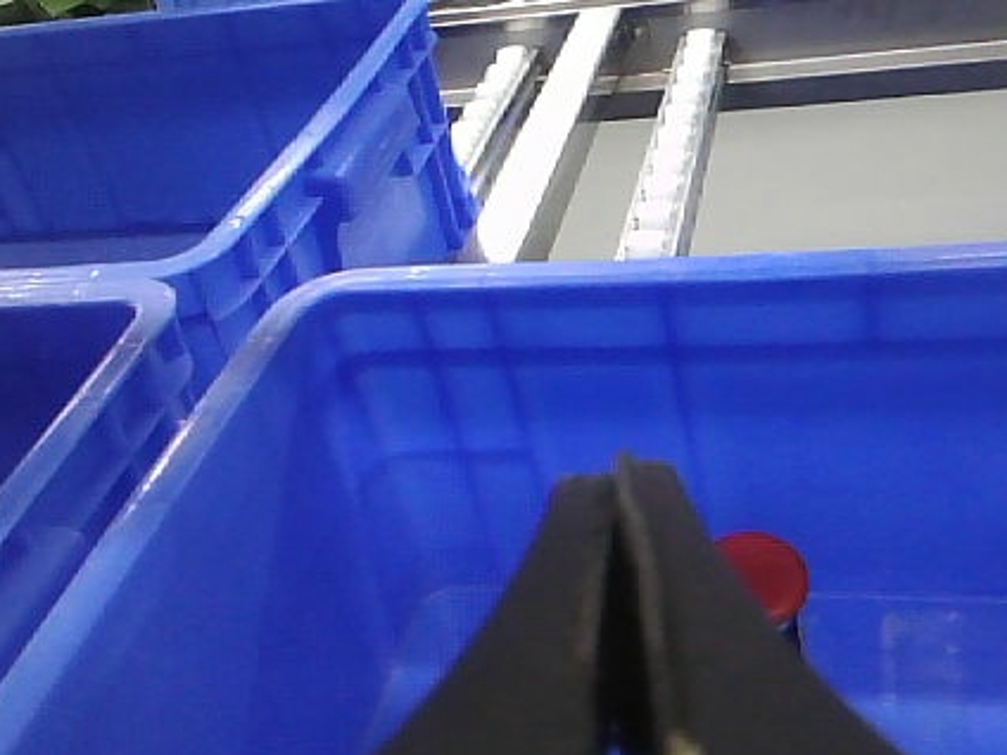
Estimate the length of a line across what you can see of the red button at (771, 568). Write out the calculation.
Physical size ~ 3.1 cm
Edge pixels: (744, 532), (800, 606)
Size in pixels = sqrt((800 - 744)**2 + (606 - 532)**2) = 93 px
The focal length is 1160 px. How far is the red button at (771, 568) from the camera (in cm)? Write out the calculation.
Distance = focal length * physical size / size in pixels = 1160 * 3.1 / 93 = 38.7 cm
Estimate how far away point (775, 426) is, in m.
0.408
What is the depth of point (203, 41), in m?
0.717
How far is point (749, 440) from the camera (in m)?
0.414
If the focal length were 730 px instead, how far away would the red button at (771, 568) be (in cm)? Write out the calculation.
Distance = focal length * physical size / size in pixels = 730 * 3.1 / 93 = 24.3 cm
